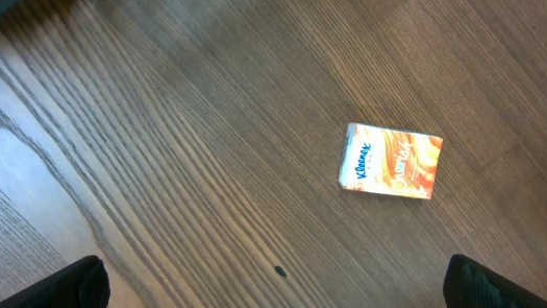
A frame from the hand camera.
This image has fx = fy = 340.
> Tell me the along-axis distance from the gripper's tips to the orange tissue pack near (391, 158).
approximately 16.5 centimeters
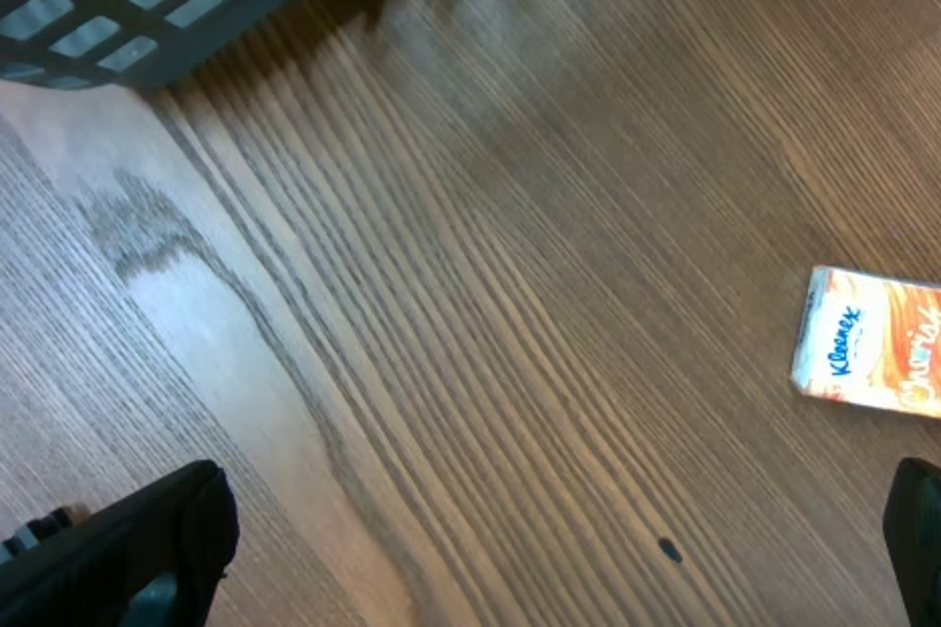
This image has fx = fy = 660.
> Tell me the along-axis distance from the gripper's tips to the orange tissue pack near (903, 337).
approximately 14.7 centimeters
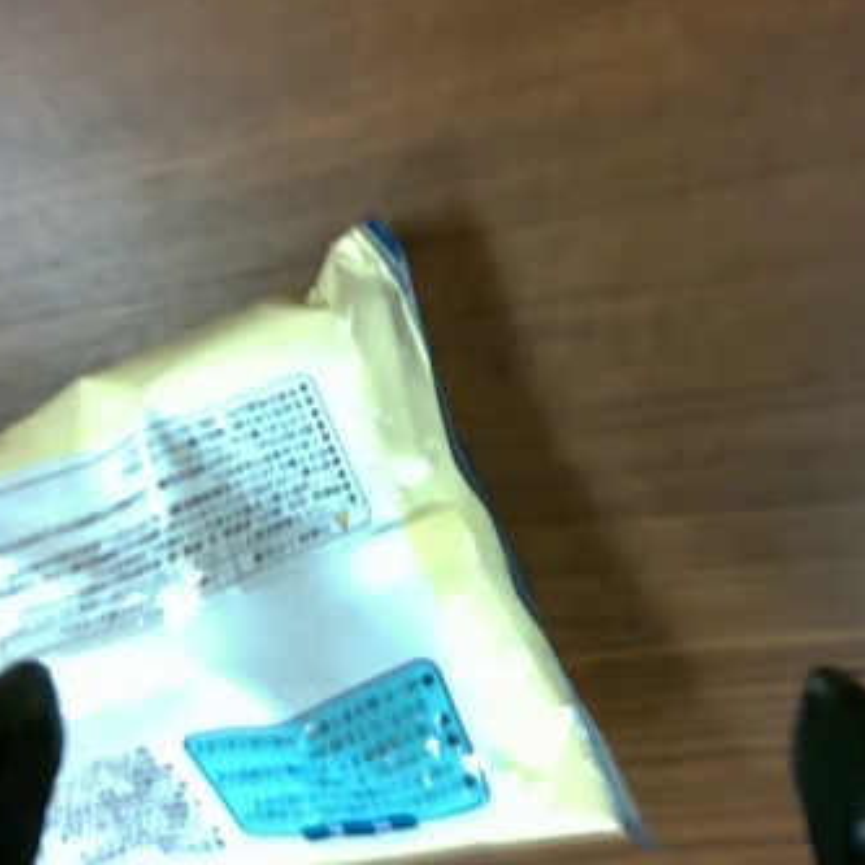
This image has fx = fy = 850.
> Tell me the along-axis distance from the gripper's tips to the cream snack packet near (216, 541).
approximately 7.2 centimeters
